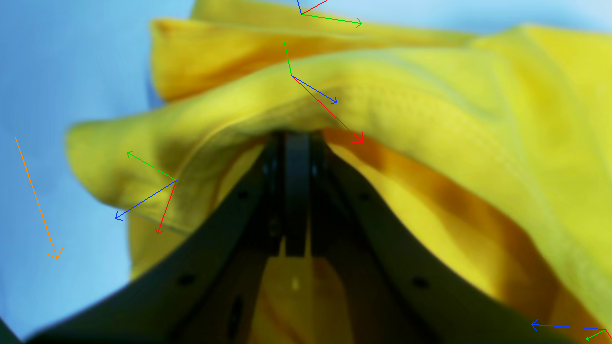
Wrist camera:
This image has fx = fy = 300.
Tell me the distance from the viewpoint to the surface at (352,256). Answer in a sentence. I'd say 7.7 centimetres.
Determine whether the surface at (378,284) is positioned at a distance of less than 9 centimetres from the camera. Yes.
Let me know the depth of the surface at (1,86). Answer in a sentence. The camera is 21.8 centimetres from the surface at (1,86).
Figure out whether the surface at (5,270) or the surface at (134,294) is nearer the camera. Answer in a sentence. The surface at (134,294) is closer.
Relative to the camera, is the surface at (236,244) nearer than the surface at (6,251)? Yes.
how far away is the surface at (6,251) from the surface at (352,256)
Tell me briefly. Close to 29.0 centimetres.
